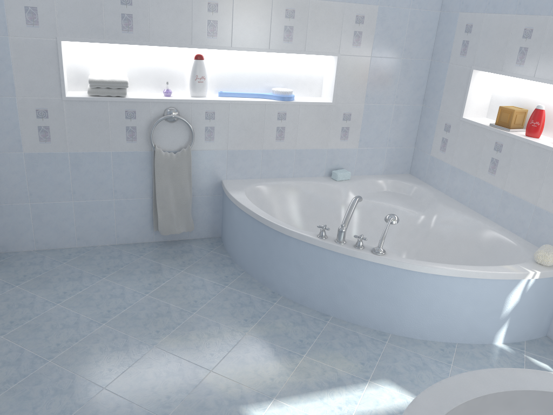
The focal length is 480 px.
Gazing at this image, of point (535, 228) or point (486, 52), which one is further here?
point (486, 52)

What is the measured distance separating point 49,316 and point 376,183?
2403 millimetres

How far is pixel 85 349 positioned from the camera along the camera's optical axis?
2.31 metres

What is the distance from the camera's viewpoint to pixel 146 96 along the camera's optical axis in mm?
3075

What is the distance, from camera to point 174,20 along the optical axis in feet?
9.49

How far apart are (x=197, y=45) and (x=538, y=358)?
2.64m

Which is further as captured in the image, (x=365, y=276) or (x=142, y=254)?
(x=142, y=254)

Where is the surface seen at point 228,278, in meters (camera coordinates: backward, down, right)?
(-3.02, 0.45, -0.30)

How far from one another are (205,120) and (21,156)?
1146 millimetres

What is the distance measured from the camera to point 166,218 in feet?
10.7

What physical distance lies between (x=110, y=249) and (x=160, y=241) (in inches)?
13.5

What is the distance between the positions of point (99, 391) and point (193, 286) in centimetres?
93

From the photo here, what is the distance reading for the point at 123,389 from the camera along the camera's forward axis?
2.09 metres

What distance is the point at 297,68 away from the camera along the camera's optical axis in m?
3.44

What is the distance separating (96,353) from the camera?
90.0 inches

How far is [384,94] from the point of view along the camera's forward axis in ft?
11.6

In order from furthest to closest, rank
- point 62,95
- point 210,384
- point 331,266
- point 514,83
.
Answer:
point 514,83 > point 62,95 > point 331,266 > point 210,384

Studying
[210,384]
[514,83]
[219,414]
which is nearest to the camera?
[219,414]

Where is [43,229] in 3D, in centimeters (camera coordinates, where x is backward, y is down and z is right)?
(-312, 14, -152)

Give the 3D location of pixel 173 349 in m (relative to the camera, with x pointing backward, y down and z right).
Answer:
(-2.36, 0.70, -0.51)

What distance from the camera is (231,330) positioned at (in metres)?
2.53

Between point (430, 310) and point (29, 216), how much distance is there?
2496mm

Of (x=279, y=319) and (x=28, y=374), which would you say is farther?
(x=279, y=319)
